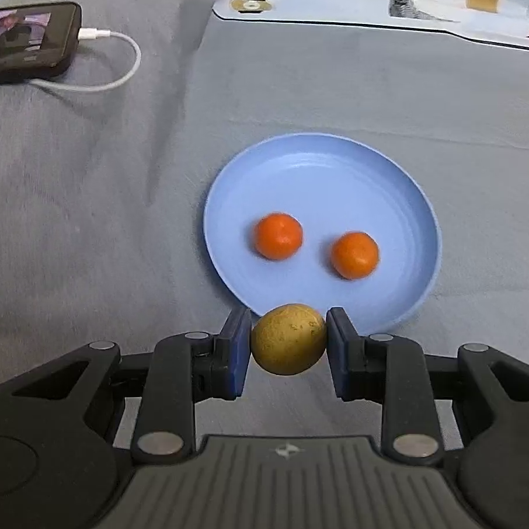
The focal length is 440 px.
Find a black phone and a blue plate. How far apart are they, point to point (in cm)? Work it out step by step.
Black phone: pixel (12, 44), depth ≈ 22.7 cm
Blue plate: pixel (340, 187), depth ≈ 39.7 cm
Offset in the image plane ≈ 24.3 cm
Depth offset = 39.7 - 22.7 = 17.0 cm
Straight-line distance = √(offset in the image plane² + depth offset²) = √(24.3² + 17.0²) = 29.7 cm
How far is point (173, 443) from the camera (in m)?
0.06
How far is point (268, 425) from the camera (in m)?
0.28
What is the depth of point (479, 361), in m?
0.09
